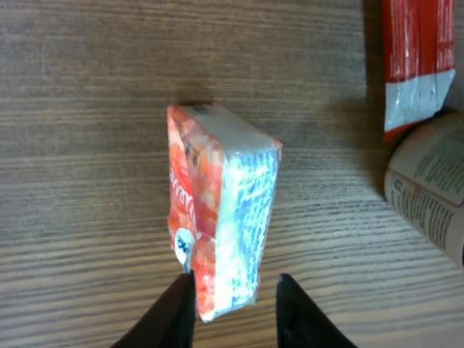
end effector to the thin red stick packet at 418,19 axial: 7 cm
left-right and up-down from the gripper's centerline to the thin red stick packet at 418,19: right by 8 cm, then up by 8 cm
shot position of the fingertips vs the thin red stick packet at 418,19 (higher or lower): lower
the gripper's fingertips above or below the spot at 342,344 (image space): above
